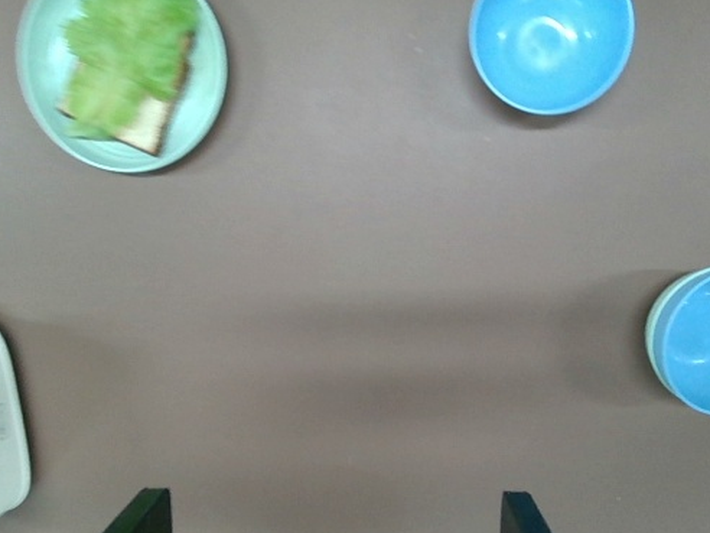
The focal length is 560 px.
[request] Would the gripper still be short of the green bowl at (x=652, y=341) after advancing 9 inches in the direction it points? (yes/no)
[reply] Yes
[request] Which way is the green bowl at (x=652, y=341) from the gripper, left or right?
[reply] The green bowl at (x=652, y=341) lies to the gripper's right.
